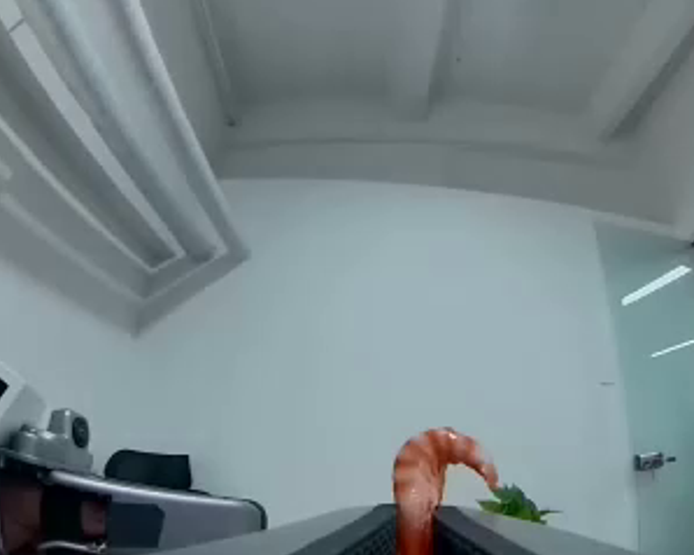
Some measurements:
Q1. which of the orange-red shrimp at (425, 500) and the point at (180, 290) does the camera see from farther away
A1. the point at (180, 290)

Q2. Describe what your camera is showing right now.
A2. An upward-tilted view of a white-walled room shows a curved orange-red shrimp at the dark gripper, with green leaves beside it, equipment at the lower left and glass on the right.

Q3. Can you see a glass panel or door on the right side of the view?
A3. Yes, on the right.

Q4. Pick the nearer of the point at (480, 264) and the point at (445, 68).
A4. the point at (480, 264)

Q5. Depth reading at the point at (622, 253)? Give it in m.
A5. 1.69 m

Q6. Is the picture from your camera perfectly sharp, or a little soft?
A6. A little soft.

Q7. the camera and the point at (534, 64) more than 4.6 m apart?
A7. no

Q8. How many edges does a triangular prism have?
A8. A triangular prism has nine edges.

